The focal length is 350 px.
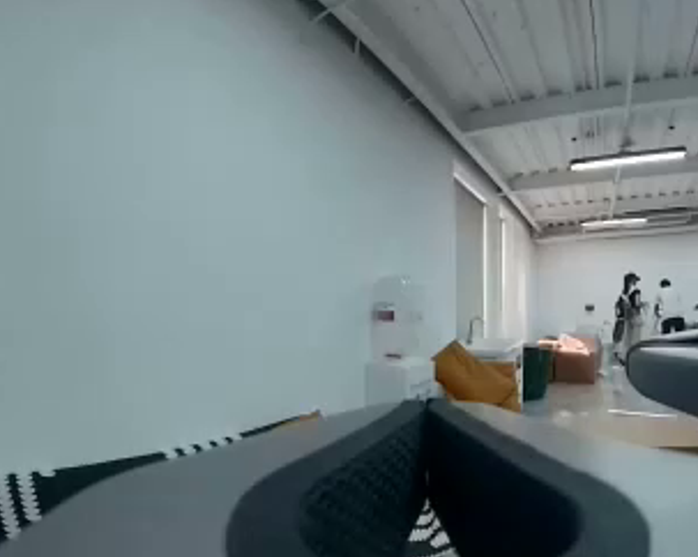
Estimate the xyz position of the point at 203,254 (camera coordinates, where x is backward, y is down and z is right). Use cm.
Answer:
(-125.7, -8.0, -53.0)

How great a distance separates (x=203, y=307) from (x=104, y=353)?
36.8 cm

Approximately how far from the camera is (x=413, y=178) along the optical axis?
8.163 ft

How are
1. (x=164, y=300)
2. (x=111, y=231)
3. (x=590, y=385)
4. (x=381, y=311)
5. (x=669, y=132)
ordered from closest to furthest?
1. (x=111, y=231)
2. (x=164, y=300)
3. (x=381, y=311)
4. (x=669, y=132)
5. (x=590, y=385)

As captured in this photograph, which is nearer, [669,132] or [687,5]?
[687,5]

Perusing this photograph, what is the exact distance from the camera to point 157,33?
1035mm

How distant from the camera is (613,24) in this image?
1.42 metres

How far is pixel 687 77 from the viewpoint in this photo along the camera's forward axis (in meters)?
1.60

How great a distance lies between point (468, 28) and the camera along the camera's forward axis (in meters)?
1.79

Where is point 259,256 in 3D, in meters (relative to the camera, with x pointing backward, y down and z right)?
(-1.446, -0.086, -0.372)

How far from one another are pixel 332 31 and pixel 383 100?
1.955 ft

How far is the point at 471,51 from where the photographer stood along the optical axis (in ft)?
6.58

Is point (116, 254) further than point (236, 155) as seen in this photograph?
No

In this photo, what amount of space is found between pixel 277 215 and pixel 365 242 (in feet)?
2.11

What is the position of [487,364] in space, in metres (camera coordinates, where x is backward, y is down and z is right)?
(-2.128, 0.583, 0.877)

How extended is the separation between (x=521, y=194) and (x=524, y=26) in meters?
2.60

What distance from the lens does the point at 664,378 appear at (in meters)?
0.11

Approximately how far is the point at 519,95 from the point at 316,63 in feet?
5.92

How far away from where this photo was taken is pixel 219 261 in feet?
4.29

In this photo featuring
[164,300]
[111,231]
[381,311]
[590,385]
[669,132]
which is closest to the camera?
[111,231]

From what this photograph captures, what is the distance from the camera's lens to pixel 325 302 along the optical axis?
1754 millimetres

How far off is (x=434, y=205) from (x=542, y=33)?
1.55 metres

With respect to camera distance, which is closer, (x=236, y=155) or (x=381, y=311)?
(x=236, y=155)
